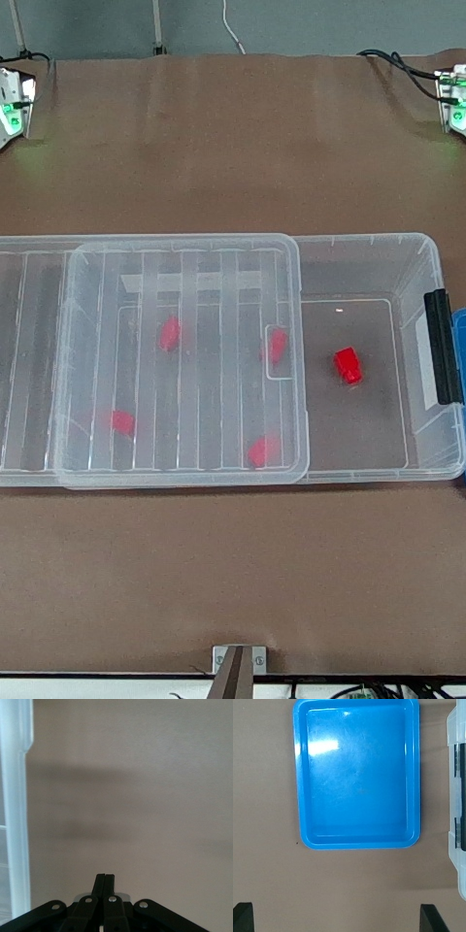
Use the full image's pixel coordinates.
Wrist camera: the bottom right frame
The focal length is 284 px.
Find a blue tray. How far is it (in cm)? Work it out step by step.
Location: (358, 841)
Edges: (296, 771), (420, 768)
Size in the image = √((420 − 296)² + (771 − 768)²) = 124 px
True size ≈ 26.9 cm
Distance = focal length × true size ÷ size in the image = 284 × 26.9 ÷ 124 = 61.6 cm
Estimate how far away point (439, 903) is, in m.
0.677
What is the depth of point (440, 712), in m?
0.610
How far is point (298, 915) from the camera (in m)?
0.697
